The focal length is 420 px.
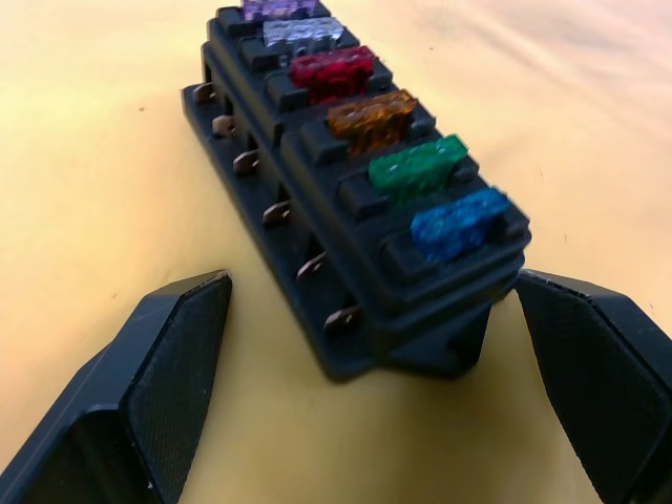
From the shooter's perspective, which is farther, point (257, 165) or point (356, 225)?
point (257, 165)

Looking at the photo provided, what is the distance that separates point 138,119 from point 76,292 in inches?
2.38

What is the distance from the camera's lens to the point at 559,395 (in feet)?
0.270

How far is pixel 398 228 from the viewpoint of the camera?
0.082 metres

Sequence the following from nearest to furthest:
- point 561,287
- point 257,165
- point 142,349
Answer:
point 142,349 < point 561,287 < point 257,165

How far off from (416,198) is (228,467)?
0.066 m

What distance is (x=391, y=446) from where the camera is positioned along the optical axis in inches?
3.38

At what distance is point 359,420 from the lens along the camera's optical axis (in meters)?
0.088

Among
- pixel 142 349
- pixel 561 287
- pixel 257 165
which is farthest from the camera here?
pixel 257 165

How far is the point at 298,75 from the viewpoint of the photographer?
0.098m

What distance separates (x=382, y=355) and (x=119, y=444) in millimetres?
48

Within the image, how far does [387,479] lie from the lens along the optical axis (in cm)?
8.2

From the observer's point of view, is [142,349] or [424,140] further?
[424,140]

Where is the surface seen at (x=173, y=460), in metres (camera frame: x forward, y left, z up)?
(0.068, 0.027, -0.035)

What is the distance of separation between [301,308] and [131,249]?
48mm

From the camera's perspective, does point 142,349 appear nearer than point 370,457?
Yes

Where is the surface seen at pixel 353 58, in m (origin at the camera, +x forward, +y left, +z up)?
(0.102, -0.005, 0.047)

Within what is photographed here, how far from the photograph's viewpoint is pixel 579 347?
7.6 centimetres

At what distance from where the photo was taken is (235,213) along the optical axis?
11.6 centimetres

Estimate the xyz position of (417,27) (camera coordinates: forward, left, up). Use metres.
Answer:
(0.184, -0.037, 0.099)

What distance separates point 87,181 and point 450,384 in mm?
107

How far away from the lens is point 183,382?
7.2 cm

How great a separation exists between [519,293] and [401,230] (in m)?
0.035
